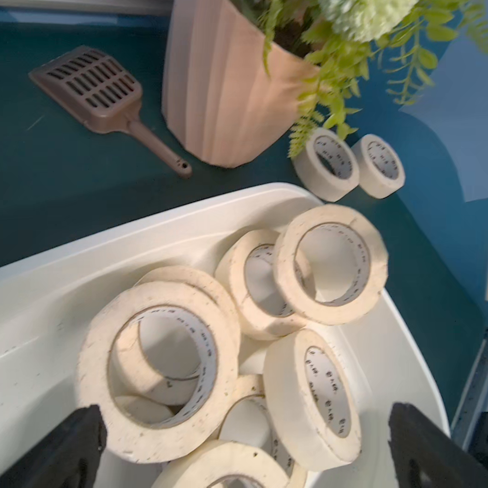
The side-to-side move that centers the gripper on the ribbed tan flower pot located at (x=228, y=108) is 2.3 cm left.
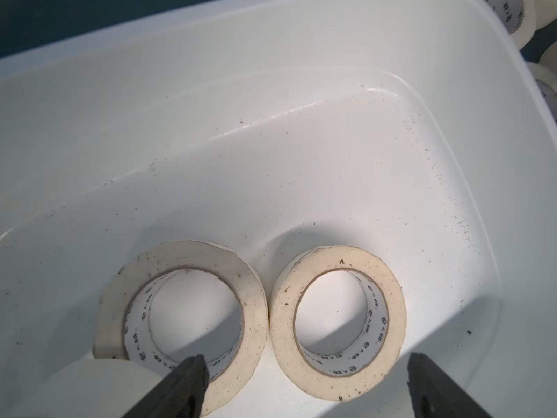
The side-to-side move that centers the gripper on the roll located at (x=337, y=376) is 2.1 cm right.
